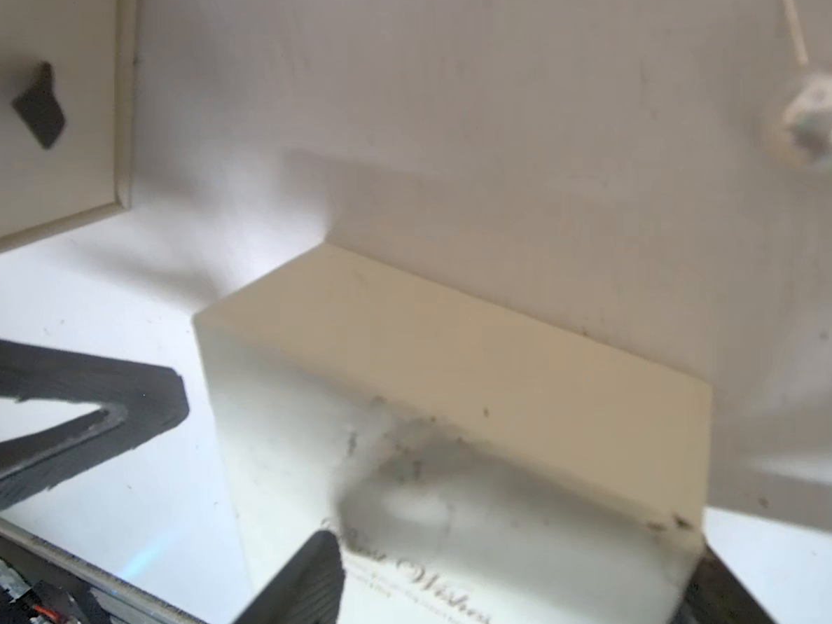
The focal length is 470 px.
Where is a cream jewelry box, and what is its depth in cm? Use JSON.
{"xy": [465, 402], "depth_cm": 7.8}
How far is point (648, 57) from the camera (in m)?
0.071
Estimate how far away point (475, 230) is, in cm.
9.4
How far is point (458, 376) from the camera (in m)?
0.082
